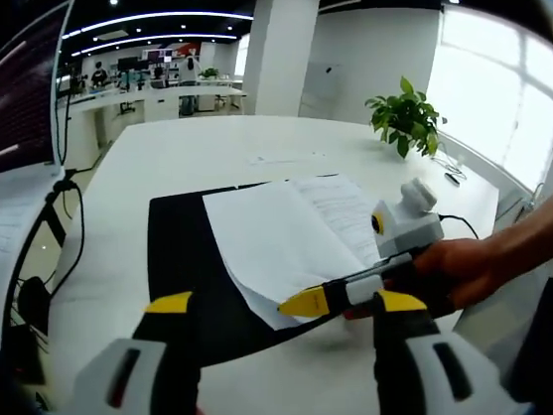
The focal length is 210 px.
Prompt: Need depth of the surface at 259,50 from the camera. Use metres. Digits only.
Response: 2.260

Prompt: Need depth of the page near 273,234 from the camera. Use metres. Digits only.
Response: 0.334

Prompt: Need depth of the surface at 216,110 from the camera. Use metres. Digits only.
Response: 4.512

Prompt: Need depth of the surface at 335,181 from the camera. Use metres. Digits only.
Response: 0.514

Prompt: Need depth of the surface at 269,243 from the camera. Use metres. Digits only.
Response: 0.317

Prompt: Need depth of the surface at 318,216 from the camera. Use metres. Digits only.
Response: 0.380

